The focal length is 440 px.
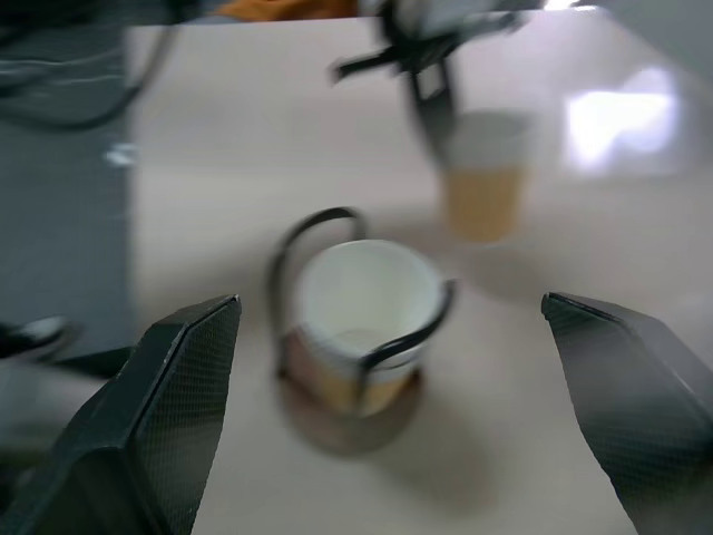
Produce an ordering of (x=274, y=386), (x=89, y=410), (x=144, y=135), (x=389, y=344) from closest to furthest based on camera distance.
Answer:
(x=89, y=410) → (x=389, y=344) → (x=274, y=386) → (x=144, y=135)

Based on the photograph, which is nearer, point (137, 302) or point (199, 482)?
point (199, 482)

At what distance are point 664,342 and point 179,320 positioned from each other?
3.22 inches

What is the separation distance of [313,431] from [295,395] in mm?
27

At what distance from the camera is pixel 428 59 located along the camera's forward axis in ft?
0.90

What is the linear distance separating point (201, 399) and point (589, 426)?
7.3cm

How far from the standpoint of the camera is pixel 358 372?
8.77 inches

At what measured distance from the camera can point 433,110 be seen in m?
0.30

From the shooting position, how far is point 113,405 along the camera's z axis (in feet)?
0.20

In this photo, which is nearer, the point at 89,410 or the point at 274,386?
the point at 89,410

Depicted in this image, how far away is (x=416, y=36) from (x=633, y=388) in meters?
0.25

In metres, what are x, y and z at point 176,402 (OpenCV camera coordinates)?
(-0.027, 0.020, 0.067)

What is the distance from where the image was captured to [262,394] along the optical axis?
29.6 cm

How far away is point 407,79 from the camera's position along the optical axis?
0.949 feet

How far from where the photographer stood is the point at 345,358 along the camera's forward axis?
218 mm

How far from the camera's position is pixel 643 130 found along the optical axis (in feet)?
1.82

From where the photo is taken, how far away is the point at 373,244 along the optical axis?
0.772 feet

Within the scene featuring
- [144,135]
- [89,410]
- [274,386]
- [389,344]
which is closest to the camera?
[89,410]

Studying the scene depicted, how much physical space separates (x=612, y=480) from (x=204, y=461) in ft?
0.24

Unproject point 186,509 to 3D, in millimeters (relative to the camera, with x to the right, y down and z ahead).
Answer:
(-27, 39, 70)

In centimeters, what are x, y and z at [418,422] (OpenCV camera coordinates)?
(4.2, 10.2, 29.2)

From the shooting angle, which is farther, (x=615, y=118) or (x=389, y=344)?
(x=615, y=118)

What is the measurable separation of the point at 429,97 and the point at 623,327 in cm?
25.0
